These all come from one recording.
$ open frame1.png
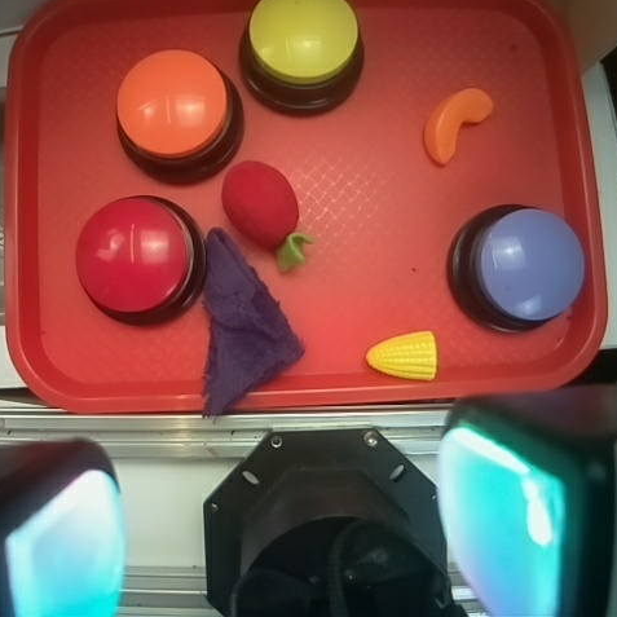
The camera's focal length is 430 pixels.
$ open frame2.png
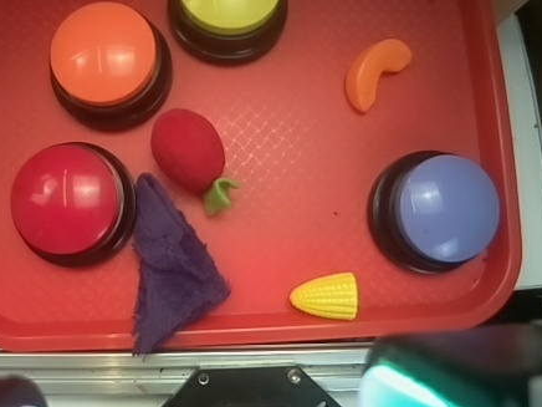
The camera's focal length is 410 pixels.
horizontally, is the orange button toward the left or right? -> Left.
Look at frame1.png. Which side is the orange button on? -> Left.
